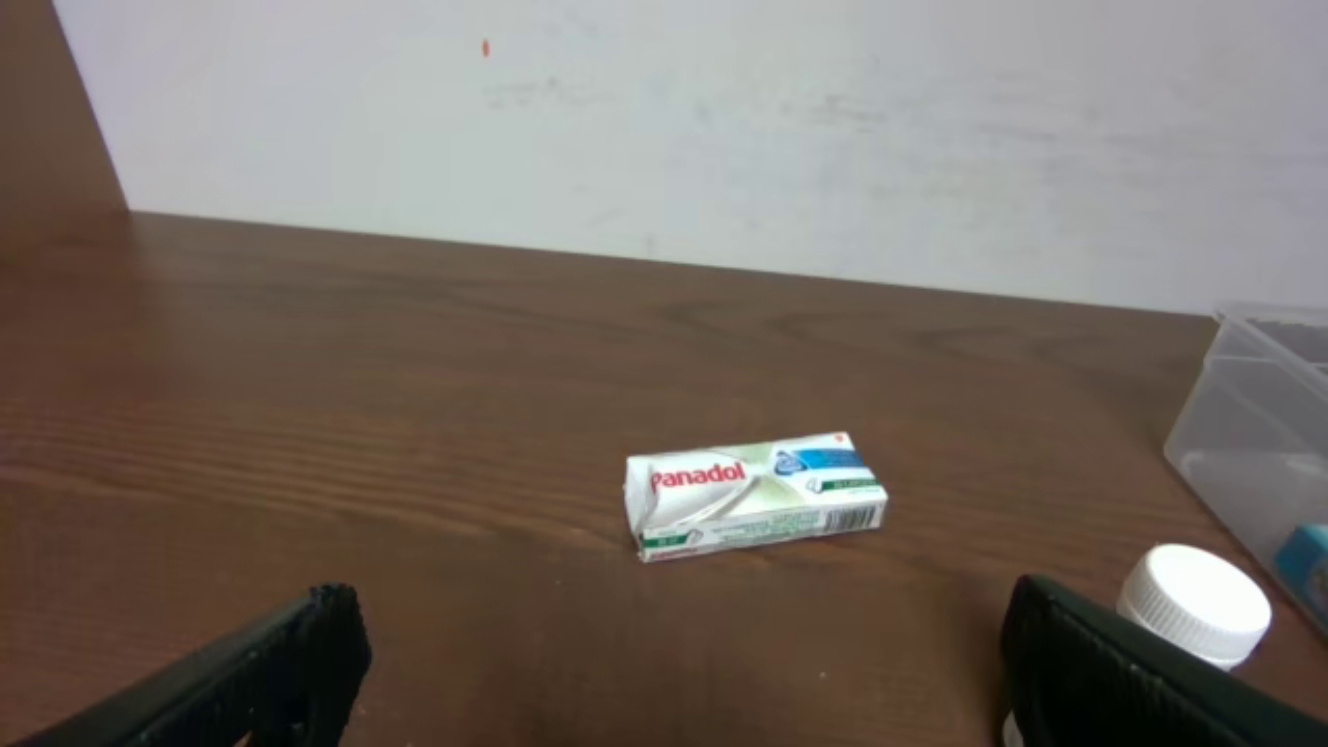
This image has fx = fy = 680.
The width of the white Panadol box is five centimetres.
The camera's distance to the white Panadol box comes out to thirty-two centimetres.
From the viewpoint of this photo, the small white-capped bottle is seventeen centimetres away.
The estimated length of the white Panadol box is thirteen centimetres.
